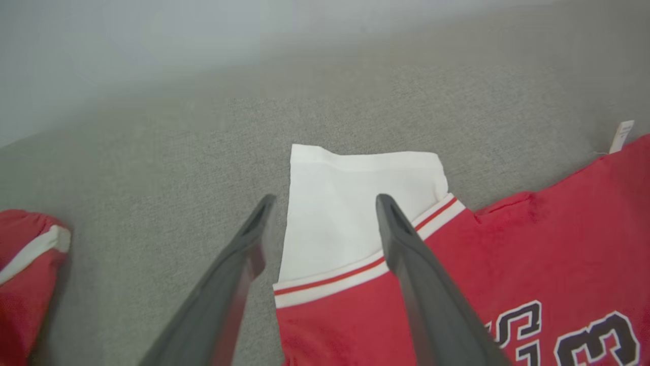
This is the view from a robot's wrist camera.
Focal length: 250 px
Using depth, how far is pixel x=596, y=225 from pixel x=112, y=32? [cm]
56.5 cm
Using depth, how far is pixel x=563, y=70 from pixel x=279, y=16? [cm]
37.6 cm
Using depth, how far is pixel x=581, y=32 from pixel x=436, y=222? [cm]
36.6 cm
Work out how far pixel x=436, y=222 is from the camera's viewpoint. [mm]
198 mm
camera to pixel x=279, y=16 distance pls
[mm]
368 mm
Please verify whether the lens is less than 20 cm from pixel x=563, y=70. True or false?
false
